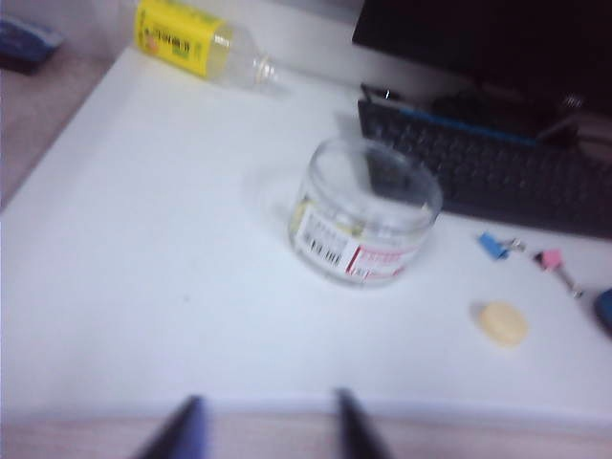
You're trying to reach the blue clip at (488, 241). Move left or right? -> right
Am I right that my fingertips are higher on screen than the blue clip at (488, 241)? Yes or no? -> no
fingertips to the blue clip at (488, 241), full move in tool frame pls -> right 6.4 in, down 4.7 in, forward 10.8 in
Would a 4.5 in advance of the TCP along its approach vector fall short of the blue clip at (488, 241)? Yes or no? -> yes
